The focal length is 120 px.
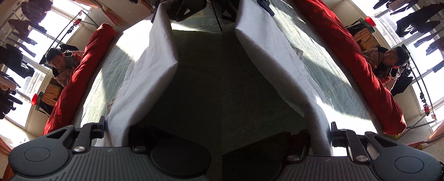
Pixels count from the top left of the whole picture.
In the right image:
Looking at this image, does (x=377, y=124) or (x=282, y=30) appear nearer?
(x=282, y=30)

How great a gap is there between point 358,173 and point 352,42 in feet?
2.534

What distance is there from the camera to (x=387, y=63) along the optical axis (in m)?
0.926

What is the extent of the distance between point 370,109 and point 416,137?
1611 mm

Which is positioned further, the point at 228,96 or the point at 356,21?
the point at 356,21

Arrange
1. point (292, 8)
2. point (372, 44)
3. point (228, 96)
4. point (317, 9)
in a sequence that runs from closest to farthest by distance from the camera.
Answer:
1. point (228, 96)
2. point (292, 8)
3. point (317, 9)
4. point (372, 44)

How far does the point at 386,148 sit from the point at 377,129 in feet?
2.051

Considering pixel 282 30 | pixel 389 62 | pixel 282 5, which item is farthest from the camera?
pixel 389 62

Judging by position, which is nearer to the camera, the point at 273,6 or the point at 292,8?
the point at 273,6

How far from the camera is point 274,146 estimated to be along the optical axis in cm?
6.2

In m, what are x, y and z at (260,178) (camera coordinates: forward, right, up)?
(0.033, -0.032, -0.038)

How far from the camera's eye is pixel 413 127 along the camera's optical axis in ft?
5.702

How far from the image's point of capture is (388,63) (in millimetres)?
914

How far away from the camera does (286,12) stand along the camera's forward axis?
477 mm

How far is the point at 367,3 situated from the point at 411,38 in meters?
1.191

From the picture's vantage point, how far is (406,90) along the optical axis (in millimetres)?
2058

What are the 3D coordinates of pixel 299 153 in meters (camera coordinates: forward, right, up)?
(0.058, -0.019, -0.036)

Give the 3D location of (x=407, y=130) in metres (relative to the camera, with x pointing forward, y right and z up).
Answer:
(1.818, 1.447, -0.729)

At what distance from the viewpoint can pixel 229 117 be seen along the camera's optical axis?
109 mm

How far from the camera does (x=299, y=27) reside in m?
0.498

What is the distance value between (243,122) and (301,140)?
10.9 cm

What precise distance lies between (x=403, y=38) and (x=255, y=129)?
8.695ft

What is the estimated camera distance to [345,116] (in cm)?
39.0
